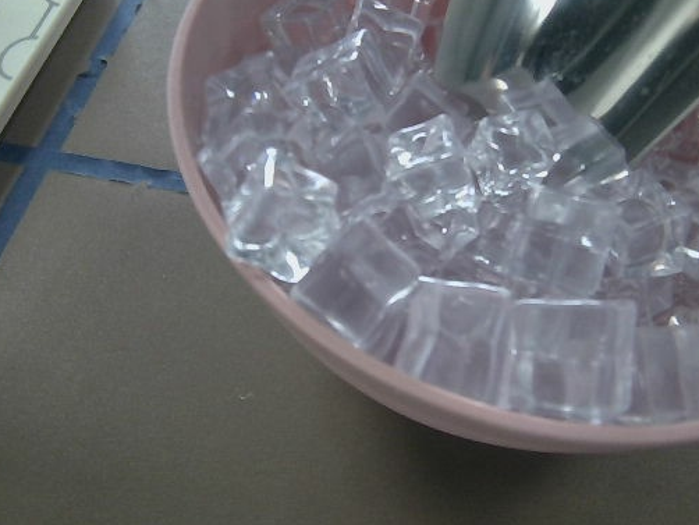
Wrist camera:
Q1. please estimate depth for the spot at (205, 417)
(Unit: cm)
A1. About 22.0 cm

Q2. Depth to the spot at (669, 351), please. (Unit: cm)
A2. About 14.7 cm

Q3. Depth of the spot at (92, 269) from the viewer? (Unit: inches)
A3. About 9.7 in

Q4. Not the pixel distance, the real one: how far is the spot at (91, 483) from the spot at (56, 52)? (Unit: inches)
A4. About 7.8 in

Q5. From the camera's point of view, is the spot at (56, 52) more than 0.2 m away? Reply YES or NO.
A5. YES

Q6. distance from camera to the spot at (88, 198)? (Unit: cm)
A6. About 26.3 cm

